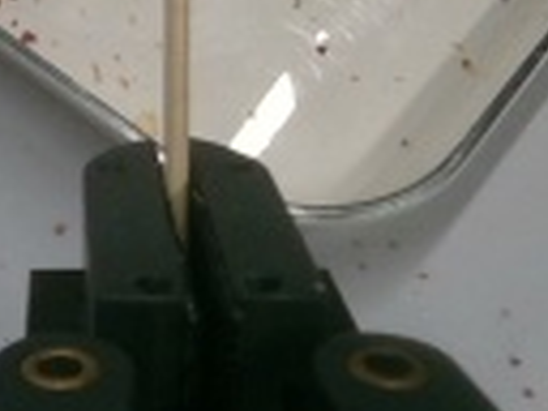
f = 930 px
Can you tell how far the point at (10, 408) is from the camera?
around 64 millimeters
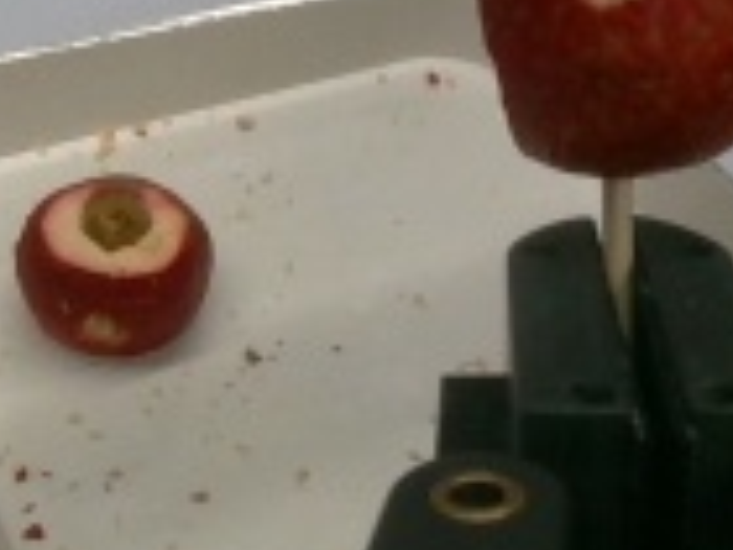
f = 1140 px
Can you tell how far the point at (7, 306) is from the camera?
around 190 millimeters
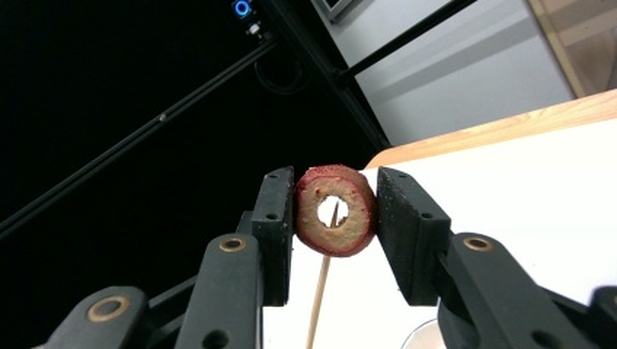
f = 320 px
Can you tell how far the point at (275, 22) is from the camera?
around 1373 millimeters
